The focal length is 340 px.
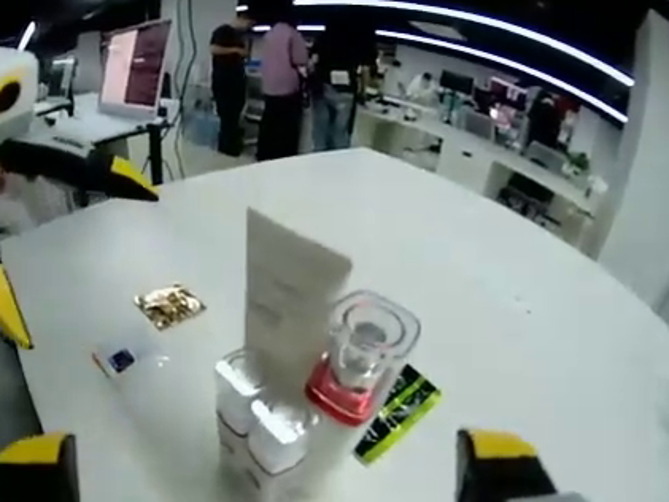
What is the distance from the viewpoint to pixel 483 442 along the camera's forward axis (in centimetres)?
8.4

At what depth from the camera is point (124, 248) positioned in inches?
16.48

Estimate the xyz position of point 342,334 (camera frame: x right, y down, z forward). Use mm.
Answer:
(4, 35, 138)

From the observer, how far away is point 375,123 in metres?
2.949

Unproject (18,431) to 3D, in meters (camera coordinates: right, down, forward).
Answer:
(-0.267, 0.153, 0.158)

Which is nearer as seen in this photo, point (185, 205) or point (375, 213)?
point (185, 205)

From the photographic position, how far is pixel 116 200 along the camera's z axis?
0.543m

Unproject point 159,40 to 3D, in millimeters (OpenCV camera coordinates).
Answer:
(-344, -475, 549)

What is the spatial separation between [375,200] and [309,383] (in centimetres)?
62.2

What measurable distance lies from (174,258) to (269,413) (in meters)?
0.347

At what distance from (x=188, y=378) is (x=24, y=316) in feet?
0.771

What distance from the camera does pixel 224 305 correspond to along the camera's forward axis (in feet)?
1.192

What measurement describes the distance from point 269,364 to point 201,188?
564 millimetres

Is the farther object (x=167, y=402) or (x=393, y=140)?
(x=393, y=140)

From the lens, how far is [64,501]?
0.140ft

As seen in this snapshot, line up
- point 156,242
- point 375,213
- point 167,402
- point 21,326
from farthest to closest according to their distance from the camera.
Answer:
point 375,213 → point 156,242 → point 167,402 → point 21,326

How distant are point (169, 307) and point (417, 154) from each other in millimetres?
3688

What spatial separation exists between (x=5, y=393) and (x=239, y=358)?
0.885 ft

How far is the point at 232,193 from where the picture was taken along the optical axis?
63.9 cm

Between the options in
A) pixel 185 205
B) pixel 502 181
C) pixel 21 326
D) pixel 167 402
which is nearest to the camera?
pixel 21 326

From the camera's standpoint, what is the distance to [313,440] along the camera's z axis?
0.157m

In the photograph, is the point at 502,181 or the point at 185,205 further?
the point at 502,181

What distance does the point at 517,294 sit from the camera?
52.4cm
